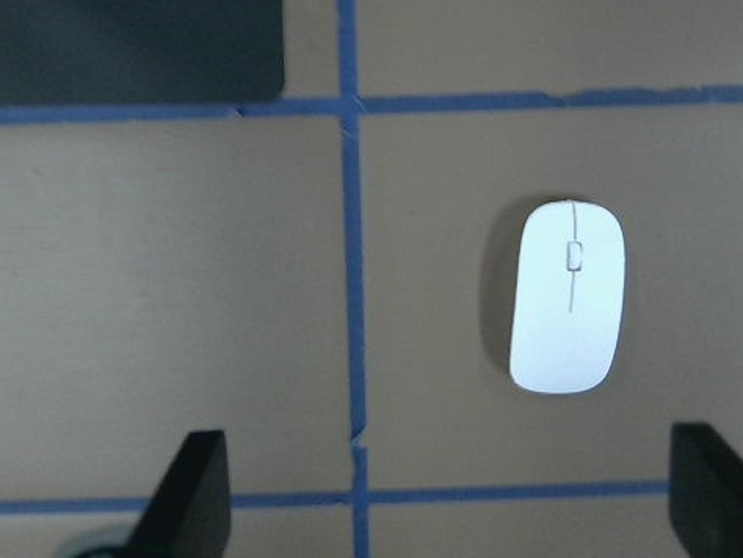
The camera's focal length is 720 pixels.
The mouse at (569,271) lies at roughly thirty-nine centimetres from the camera.
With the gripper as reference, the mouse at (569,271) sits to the right.
